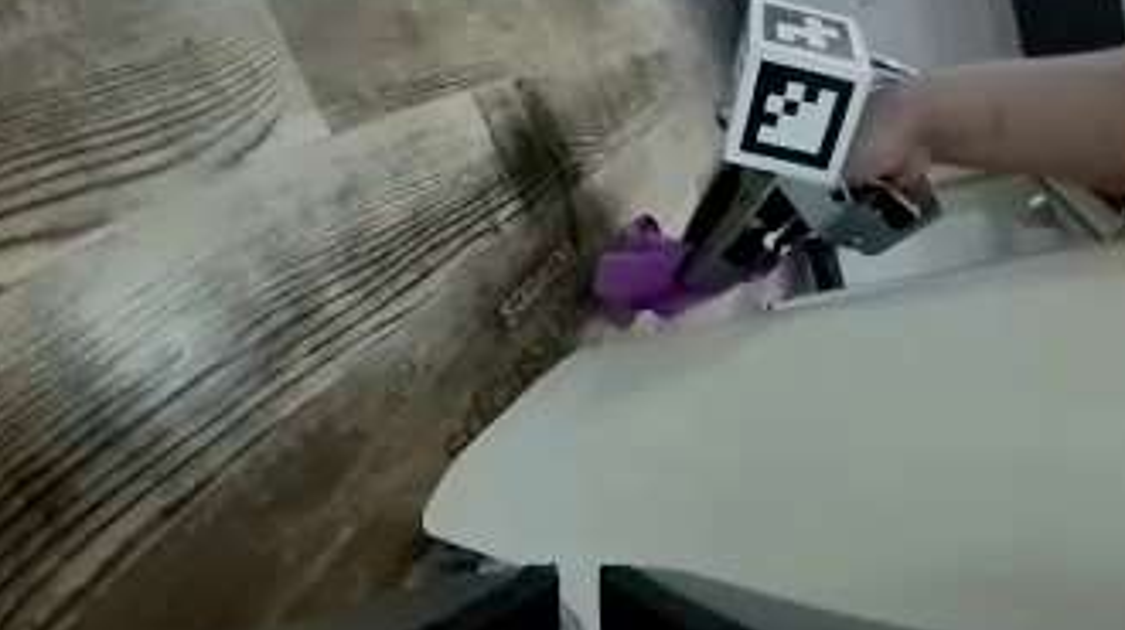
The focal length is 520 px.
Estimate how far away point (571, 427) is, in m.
0.26
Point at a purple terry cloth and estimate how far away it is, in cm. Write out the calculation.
Location: (632, 280)
Edge pixels: (616, 250), (683, 307)
Apparent span = sqrt((683 - 616)^2 + (307 - 250)^2) = 88 px
True span: about 6.7 cm
Depth = focal length * true span / apparent span = 520 * 6.7 / 88 = 39.6 cm
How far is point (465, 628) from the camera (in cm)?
7.2
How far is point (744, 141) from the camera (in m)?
0.26
